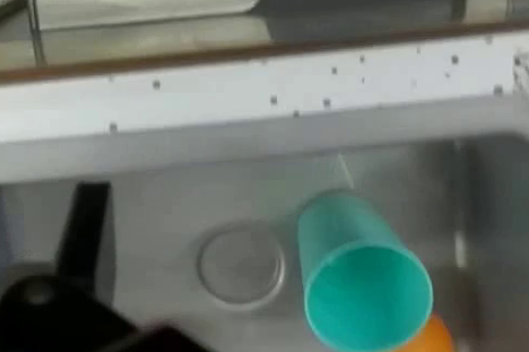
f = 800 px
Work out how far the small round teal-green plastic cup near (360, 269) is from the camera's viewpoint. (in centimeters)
31.8 cm or so.
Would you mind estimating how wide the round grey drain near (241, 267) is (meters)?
0.043 m wide.
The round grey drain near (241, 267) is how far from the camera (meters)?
The depth is 0.373 m.
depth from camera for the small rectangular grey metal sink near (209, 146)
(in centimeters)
28.9 cm or so.
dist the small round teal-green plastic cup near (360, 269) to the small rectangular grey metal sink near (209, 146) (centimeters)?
About 8.4 cm apart.
